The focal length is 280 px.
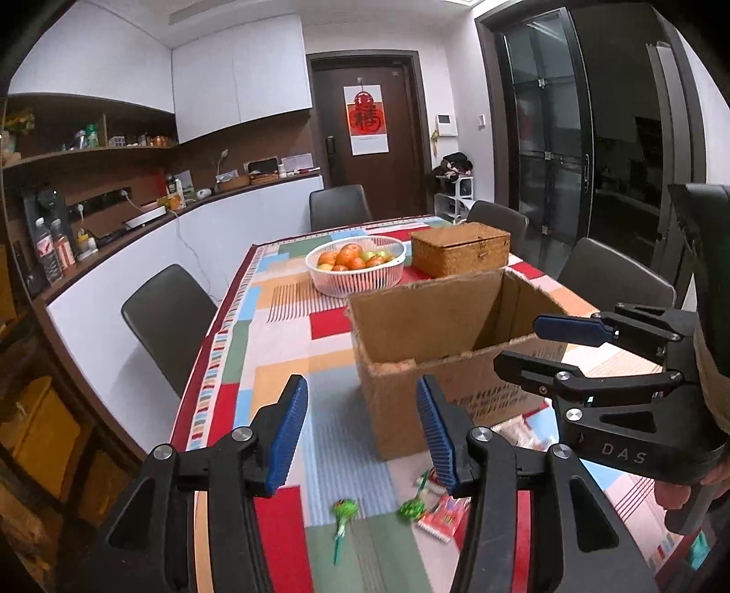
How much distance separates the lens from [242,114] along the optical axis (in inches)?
57.39

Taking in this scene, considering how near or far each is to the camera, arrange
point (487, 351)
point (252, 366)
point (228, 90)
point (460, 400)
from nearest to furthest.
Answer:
1. point (487, 351)
2. point (460, 400)
3. point (252, 366)
4. point (228, 90)

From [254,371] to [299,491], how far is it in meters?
0.245

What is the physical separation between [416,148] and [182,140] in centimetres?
196.7

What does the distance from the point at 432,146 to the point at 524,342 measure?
95.46 inches

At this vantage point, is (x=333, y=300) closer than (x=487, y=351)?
No

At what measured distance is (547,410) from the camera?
31.0 centimetres

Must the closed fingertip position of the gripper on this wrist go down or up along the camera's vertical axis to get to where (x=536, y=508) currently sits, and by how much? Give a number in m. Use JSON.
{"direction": "down", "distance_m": 0.017}

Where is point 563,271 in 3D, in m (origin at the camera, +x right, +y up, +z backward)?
(0.586, 0.114, -0.657)

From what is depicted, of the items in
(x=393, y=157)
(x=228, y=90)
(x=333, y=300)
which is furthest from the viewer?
(x=393, y=157)

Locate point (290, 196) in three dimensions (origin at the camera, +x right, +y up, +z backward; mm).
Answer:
(-512, 815, -1852)

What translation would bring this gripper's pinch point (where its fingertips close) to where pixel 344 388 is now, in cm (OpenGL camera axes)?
(-2.6, -8.3, -27.9)

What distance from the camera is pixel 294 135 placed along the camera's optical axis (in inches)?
73.09

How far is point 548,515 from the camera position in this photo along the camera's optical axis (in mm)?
42

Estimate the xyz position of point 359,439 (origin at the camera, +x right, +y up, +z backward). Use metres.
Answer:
(-0.003, -0.164, -0.329)

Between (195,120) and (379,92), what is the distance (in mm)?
1549

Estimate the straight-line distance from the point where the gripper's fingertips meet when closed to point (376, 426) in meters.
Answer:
0.149

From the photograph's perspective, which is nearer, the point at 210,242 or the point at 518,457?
the point at 518,457

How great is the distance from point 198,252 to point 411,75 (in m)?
2.254

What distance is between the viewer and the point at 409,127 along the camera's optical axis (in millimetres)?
2139

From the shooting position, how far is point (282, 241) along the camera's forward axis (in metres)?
1.174

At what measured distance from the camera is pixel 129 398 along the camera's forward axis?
28.29 inches

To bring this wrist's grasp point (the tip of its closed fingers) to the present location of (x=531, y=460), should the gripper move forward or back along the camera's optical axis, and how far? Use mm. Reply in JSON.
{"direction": "back", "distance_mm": 71}

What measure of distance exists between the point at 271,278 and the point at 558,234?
1.678 m

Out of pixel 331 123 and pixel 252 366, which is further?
pixel 331 123

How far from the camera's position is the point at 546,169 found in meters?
1.326

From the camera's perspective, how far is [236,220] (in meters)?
1.841
